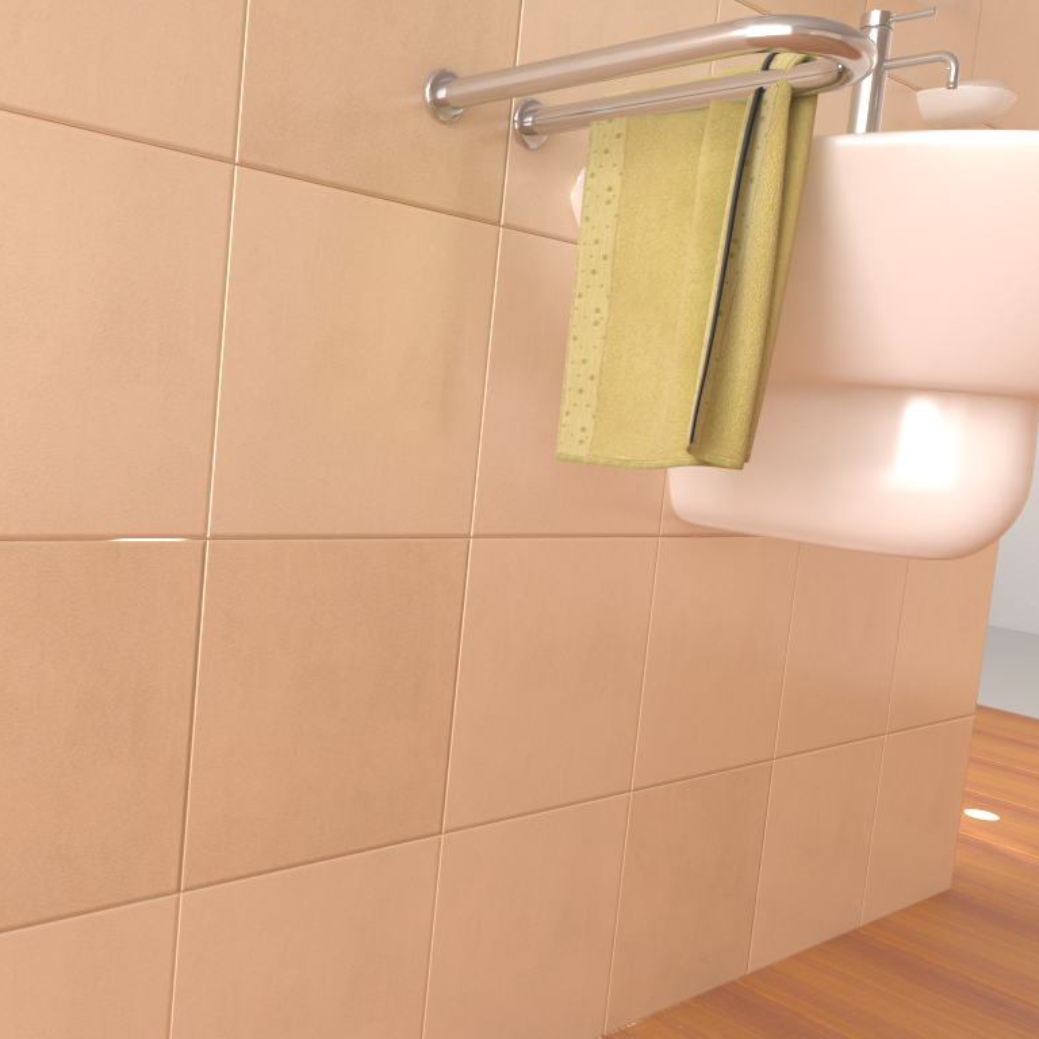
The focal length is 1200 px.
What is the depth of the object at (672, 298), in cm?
91.5
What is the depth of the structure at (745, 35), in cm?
86.9
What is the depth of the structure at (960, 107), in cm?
143.0
